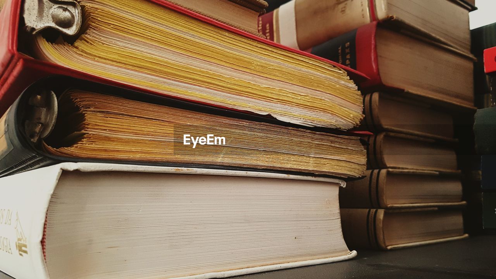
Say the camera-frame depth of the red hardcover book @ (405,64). The depth is 24.3 in.
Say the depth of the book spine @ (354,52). The depth is 23.7 in.
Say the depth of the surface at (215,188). The depth is 16.8 in.
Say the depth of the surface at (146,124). The depth is 15.4 in.
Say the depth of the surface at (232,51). The depth is 17.2 in.
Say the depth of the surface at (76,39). The depth is 14.4 in.
